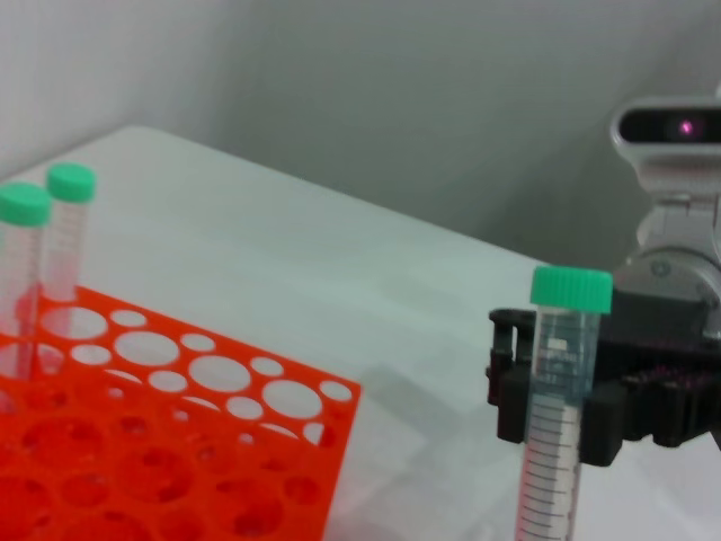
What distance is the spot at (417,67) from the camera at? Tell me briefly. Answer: Somewhere near 89.7 cm.
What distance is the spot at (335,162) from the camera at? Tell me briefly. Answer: Somewhere near 96.3 cm.
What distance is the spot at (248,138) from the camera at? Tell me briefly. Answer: Somewhere near 96.5 cm.
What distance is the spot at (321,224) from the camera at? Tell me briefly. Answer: Somewhere near 64.5 cm.
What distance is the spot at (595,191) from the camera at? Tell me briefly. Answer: Somewhere near 93.3 cm.
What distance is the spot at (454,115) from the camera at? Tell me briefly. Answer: Somewhere near 91.6 cm.
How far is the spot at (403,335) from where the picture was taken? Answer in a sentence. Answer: It's about 51.6 cm away.
